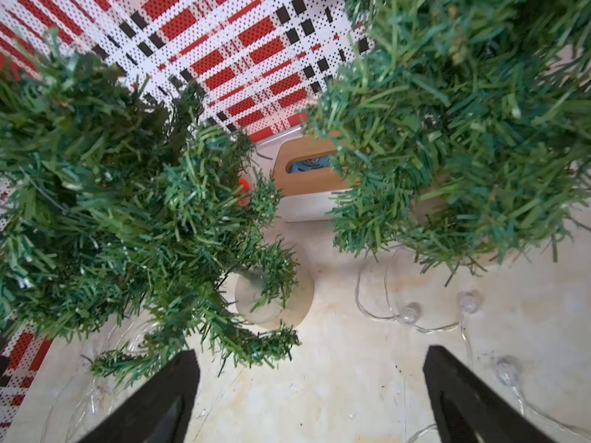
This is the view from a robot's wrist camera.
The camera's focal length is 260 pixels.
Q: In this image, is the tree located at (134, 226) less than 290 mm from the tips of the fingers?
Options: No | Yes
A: Yes
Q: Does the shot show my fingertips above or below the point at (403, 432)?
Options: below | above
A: above
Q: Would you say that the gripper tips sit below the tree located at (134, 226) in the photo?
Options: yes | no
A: yes
